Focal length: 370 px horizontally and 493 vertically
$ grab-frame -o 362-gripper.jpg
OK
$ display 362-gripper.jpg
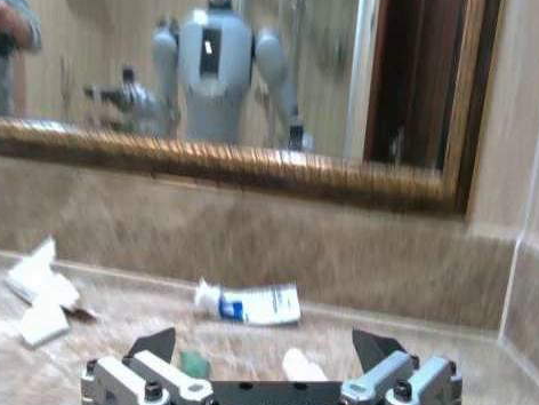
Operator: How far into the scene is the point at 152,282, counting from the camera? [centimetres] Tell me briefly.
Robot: Looks like 60 cm.
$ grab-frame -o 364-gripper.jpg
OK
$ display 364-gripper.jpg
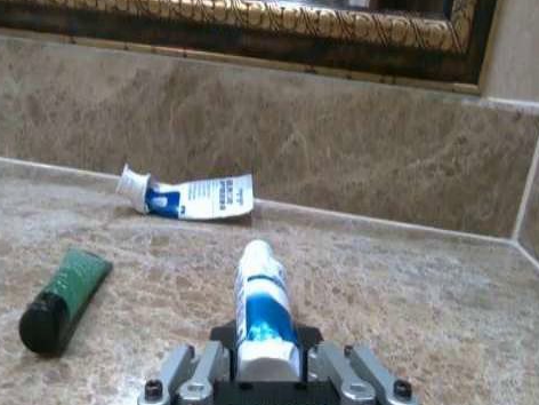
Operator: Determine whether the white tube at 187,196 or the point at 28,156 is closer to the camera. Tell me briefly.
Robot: Looks like the white tube at 187,196.
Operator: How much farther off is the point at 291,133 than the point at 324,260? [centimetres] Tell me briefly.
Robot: Roughly 8 cm farther from the camera.
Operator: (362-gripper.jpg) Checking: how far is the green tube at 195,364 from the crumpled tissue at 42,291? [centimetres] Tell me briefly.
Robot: 24 cm
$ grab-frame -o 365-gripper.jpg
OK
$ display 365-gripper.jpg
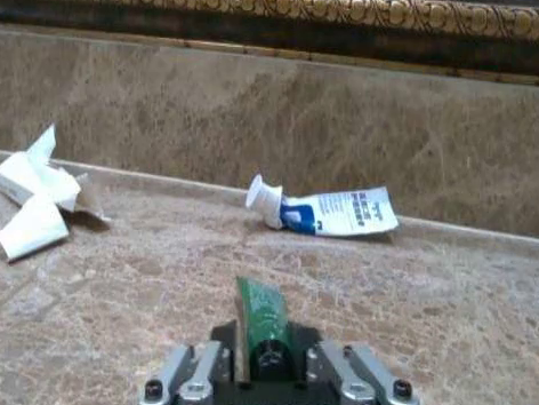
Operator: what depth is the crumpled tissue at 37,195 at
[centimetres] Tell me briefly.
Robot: 33 cm, roughly.
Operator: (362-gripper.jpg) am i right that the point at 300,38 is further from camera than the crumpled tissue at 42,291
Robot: yes
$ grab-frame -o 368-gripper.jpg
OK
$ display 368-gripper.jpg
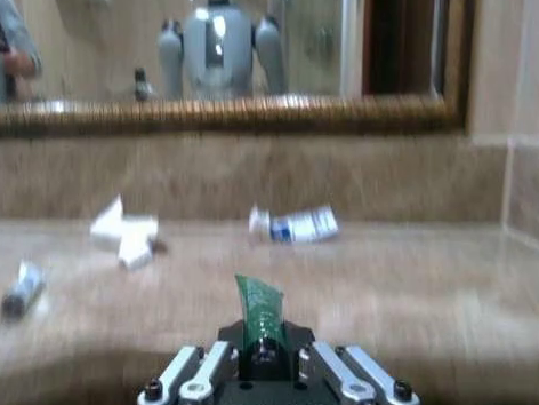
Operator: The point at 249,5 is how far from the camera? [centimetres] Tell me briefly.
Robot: Depth: 224 cm.
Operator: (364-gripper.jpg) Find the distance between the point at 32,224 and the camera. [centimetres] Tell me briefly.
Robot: About 35 cm.
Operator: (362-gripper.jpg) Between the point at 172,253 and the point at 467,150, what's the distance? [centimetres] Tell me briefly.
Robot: It's about 47 cm.
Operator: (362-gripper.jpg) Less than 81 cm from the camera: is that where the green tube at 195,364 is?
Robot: yes
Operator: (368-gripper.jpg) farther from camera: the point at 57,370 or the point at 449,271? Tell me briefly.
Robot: The farther one is the point at 449,271.
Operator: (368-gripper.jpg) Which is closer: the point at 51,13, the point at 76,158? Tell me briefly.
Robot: The point at 76,158 is in front.
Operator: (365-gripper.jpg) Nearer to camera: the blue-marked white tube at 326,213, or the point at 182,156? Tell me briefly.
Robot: The blue-marked white tube at 326,213, I think.
